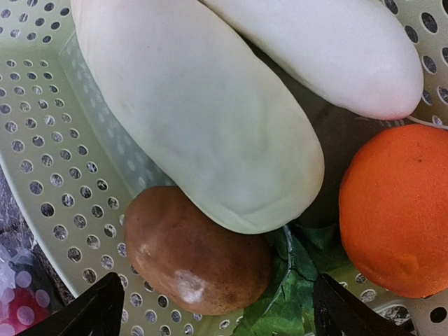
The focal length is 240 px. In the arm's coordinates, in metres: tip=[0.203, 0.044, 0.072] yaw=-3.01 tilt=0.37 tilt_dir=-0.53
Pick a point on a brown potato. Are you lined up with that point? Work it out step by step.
Brown potato: pixel (213, 269)
Where the gripper would land: (224, 277)
Error right in the image: about -0.005 m
Error up in the image: about 0.004 m
Image right, in the arm's axes = (cos(yaw), sin(yaw)) = (cos(-3.01), sin(-3.01)) = (-0.991, -0.131)
Image up, in the arm's axes = (-sin(yaw), cos(yaw)) = (0.131, -0.991)
Move = error right * image right + error up * image up = -0.005 * (-0.991, -0.131) + 0.004 * (0.131, -0.991) = (0.005, -0.003) m
New position = tip + move = (0.203, 0.044) + (0.005, -0.003) = (0.208, 0.041) m
Length of the move = sqrt(0.005^2 + (-0.003)^2) = 0.006 m
Lined up (within 0.02 m)? 0.006 < 0.02, so yes
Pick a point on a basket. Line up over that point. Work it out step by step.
Basket: pixel (75, 168)
Where the gripper would land: (224, 277)
Error right in the image: about -0.111 m
Error up in the image: about 0.041 m
Image right, in the arm's axes = (cos(yaw), sin(yaw)) = (cos(-3.01), sin(-3.01)) = (-0.991, -0.131)
Image up, in the arm's axes = (-sin(yaw), cos(yaw)) = (0.131, -0.991)
Move = error right * image right + error up * image up = -0.111 * (-0.991, -0.131) + 0.041 * (0.131, -0.991) = (0.115, -0.026) m
New position = tip + move = (0.203, 0.044) + (0.115, -0.026) = (0.318, 0.018) m
Length of the move = sqrt(0.115^2 + (-0.026)^2) = 0.118 m
Lined up to begin with (within 0.02 m)? 0.118 >= 0.02, so no
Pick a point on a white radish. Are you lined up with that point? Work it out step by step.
White radish: pixel (215, 118)
Where the gripper would land: (224, 277)
Error right in the image: about -0.001 m
Error up in the image: about 0.070 m
Image right, in the arm's axes = (cos(yaw), sin(yaw)) = (cos(-3.01), sin(-3.01)) = (-0.991, -0.131)
Image up, in the arm's axes = (-sin(yaw), cos(yaw)) = (0.131, -0.991)
Move = error right * image right + error up * image up = -0.001 * (-0.991, -0.131) + 0.070 * (0.131, -0.991) = (0.010, -0.069) m
New position = tip + move = (0.203, 0.044) + (0.010, -0.069) = (0.213, -0.025) m
Length of the move = sqrt(0.010^2 + (-0.069)^2) = 0.070 m
Lined up (within 0.02 m)? 0.070 >= 0.02, so no
